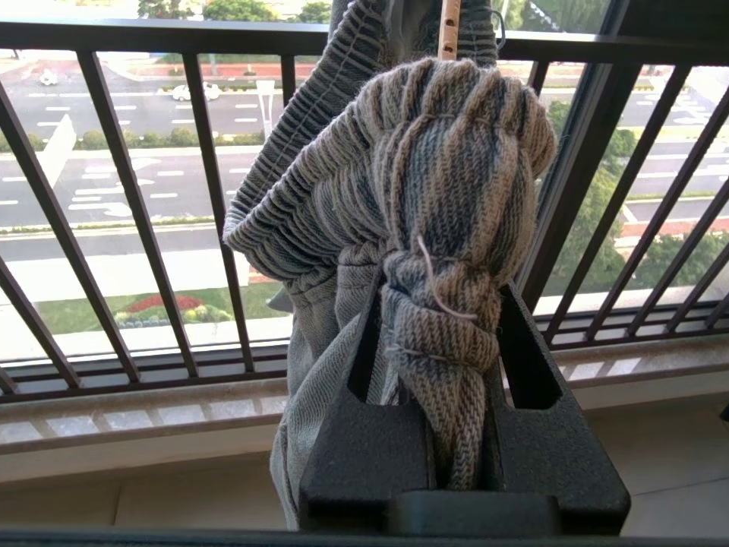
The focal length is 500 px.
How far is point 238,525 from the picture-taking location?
1.368 metres

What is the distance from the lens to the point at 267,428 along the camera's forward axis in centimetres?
143.5

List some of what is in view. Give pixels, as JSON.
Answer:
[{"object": "bunched ribbed waistband", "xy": [455, 174]}]

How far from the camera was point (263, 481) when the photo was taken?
1.469m

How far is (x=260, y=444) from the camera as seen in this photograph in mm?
1462

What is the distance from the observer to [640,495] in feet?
4.684
